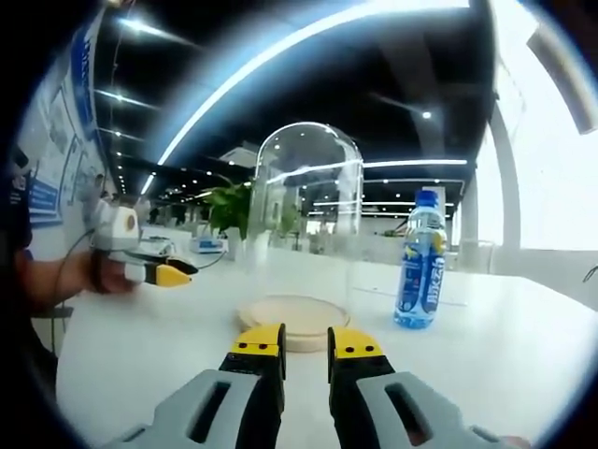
In terms of distance to the camera, which is greater: the spot at pixel (260,71) or the spot at pixel (429,261)? Answer in JSON.
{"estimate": "spot at pixel (260,71)"}
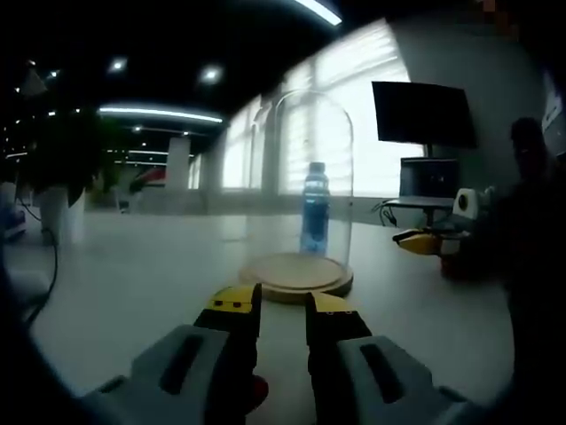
In terms of distance to the camera, which is greater: the spot at pixel (191,228) or the spot at pixel (198,281)? Answer in JSON.
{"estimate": "spot at pixel (191,228)"}
